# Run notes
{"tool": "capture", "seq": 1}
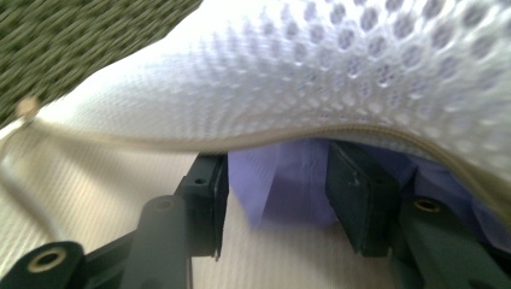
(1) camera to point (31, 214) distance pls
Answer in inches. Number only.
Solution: 5.6
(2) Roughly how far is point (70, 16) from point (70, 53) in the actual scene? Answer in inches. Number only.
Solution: 1.1
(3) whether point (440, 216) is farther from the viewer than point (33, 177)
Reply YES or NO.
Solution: NO
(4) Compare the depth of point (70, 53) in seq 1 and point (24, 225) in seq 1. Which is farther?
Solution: point (70, 53) in seq 1
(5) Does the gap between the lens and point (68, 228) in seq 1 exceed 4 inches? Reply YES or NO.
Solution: YES
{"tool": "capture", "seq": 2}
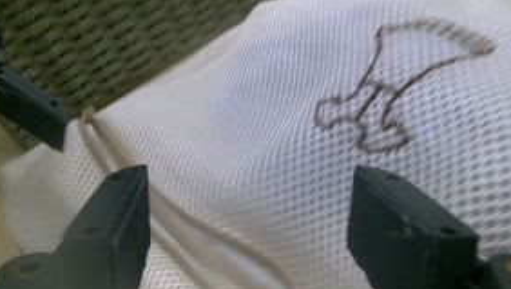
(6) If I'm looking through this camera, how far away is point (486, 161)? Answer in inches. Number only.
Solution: 5.7
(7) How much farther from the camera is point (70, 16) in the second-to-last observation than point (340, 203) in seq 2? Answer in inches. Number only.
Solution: 1.2
